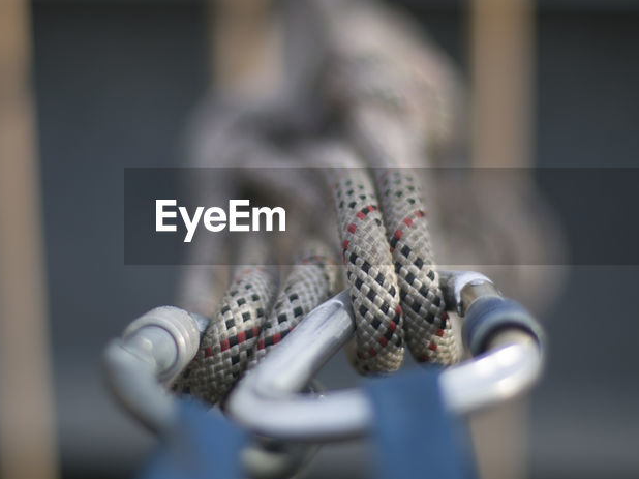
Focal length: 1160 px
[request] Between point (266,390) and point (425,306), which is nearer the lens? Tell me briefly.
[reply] Looks like point (266,390).
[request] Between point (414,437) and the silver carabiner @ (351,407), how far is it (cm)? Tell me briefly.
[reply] roughly 2.0 centimetres
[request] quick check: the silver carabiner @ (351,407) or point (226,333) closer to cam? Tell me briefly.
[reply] Closer: the silver carabiner @ (351,407)
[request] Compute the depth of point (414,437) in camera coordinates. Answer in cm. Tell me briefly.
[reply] Depth: 30.3 centimetres.
